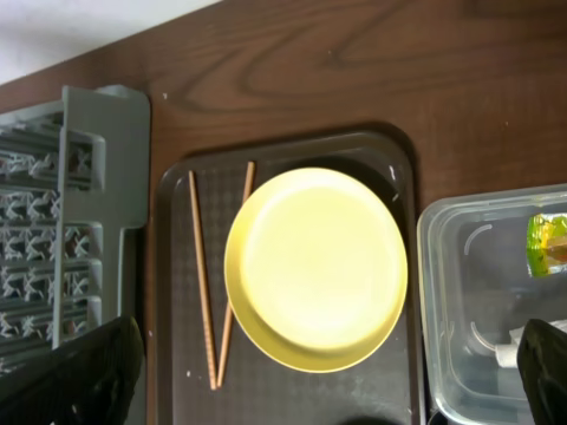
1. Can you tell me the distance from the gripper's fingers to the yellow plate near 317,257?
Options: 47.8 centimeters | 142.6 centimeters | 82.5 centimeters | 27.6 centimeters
27.6 centimeters
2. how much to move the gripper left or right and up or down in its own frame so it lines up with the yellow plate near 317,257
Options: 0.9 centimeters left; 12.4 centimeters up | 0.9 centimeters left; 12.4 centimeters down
0.9 centimeters left; 12.4 centimeters down
